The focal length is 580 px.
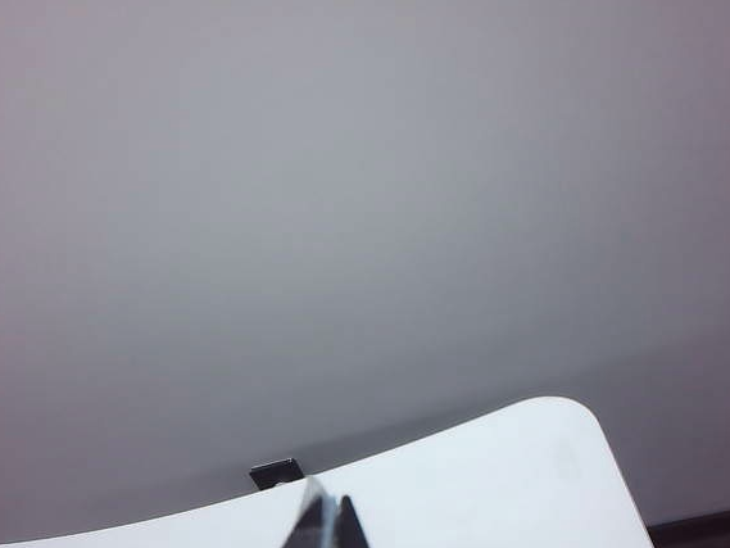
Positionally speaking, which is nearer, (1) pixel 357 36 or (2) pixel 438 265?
(1) pixel 357 36

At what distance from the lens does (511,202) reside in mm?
746

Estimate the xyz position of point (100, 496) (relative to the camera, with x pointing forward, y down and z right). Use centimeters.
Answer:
(108.2, 40.6, -48.3)

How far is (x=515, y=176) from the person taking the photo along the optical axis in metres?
0.73

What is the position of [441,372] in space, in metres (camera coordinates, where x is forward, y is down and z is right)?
(0.884, 0.151, 0.117)

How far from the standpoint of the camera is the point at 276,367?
0.90 m

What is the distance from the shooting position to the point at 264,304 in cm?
84.6

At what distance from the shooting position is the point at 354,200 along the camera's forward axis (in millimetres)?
758

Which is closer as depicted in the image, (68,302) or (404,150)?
(404,150)

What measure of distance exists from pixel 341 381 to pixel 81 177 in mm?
460

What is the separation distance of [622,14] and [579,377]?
50.2cm

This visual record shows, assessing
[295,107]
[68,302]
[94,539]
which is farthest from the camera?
[68,302]

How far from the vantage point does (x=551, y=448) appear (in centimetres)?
47.8

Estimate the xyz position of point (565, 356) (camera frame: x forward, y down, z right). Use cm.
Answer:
(85.6, 12.2, 29.6)

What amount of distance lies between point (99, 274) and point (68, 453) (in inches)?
15.51

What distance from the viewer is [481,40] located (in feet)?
2.16

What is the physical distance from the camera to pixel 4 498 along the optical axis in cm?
110.8

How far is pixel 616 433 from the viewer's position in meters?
0.92

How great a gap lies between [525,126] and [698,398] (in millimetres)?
518

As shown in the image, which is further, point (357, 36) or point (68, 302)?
point (68, 302)

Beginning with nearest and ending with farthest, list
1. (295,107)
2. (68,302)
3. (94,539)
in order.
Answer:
(94,539), (295,107), (68,302)

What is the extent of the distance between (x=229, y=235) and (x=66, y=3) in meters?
0.32

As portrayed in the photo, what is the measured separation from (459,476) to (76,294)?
636 millimetres
